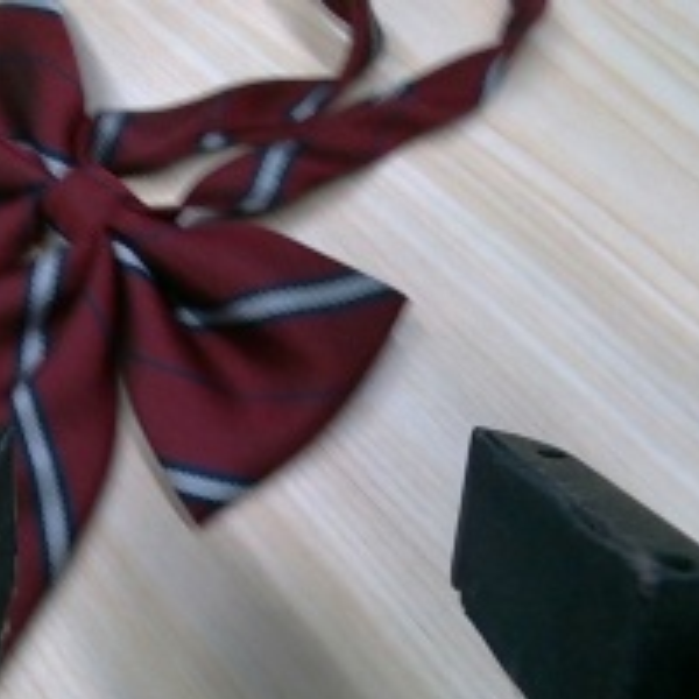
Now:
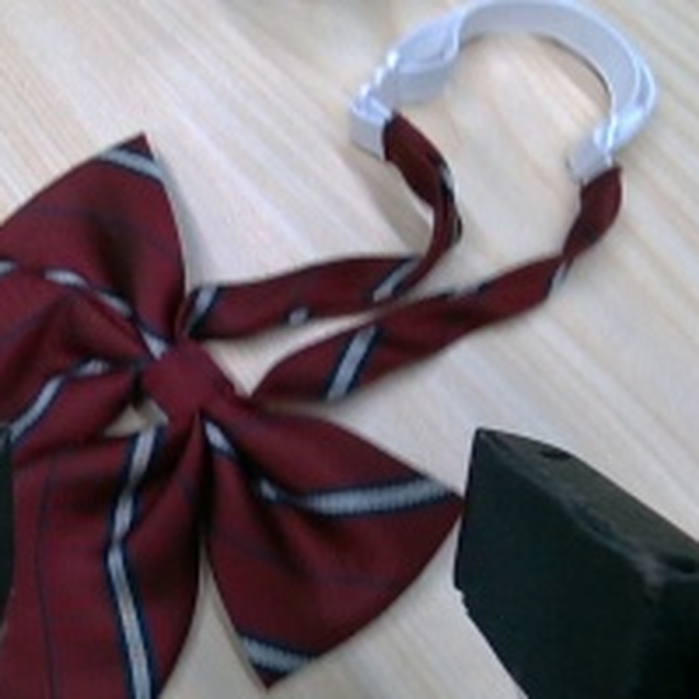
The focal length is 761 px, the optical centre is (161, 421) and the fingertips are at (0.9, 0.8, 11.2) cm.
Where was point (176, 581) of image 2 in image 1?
[92, 414]
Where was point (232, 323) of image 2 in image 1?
[142, 151]
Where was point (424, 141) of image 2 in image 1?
out of view
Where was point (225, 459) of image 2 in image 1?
[139, 280]
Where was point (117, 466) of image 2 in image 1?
[19, 297]
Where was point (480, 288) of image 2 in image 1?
[406, 90]
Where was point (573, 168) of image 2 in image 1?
out of view
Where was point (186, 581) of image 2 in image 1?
[103, 413]
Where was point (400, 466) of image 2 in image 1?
[331, 263]
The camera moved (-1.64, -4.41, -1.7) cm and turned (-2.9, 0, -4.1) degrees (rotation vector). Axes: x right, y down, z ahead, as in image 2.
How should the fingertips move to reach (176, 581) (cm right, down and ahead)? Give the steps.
Same point in image 1: (92, 414)
Lens distortion: small
Corrected for the turn = (92, 414) rotated by (2.9, 0, 4.1) degrees = (94, 371)
Disparity in y = 371 − 581 = -210 px
Pixels from centre = 371 − 421 = -50 px
Depth = (focal length × move down − pixels from centre × move ahead) / disparity = (761 × (-4.41) − (-50) × (-1.7)) / (-210) = (-3356.01 − 85) / (-210) = -3441.01 / (-210) = 16.4 cm
Right of the camera = (x − centre x) × depth / focal length = (176 − 161) × 16.4 / 761 = 0.3 cm
Down from the camera = (y − centre y) × depth / focal length = (581 − 421) × 16.4 / 761 = 3.4 cm
From the fingertips = (right, down, depth) − fingertips = (0.3, 3.4, 16.4) − (0.9, 0.8, 11.2) = (-0.6, 2.6, 5.2) cm
Between the fingers? no
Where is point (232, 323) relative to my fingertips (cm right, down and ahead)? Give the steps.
Same point in image 1: (142, 151)
Lens distortion: small
Corrected for the turn = (142, 151) rotated by (2.9, 0, 4.1) degrees = (163, 106)
Disparity in y = 106 − 323 = -217 px
Pixels from centre = 106 − 421 = -315 px
Depth = (focal length × move down − pixels from centre × move ahead) / disparity = (761 × (-4.41) − (-315) × (-1.7)) / (-217) = (-3356.01 − 535.5) / (-217) = -3891.51 / (-217) = 17.9 cm
Right of the camera = (x − centre x) × depth / focal length = (232 − 161) × 17.9 / 761 = 1.7 cm
Down from the camera = (y − centre y) × depth / focal length = (323 − 421) × 17.9 / 761 = -2.3 cm
From the fingertips = (right, down, depth) − fingertips = (1.7, -2.3, 17.9) − (0.9, 0.8, 11.2) = (0.8, -3.1, 6.7) cm
Between the fingers? no
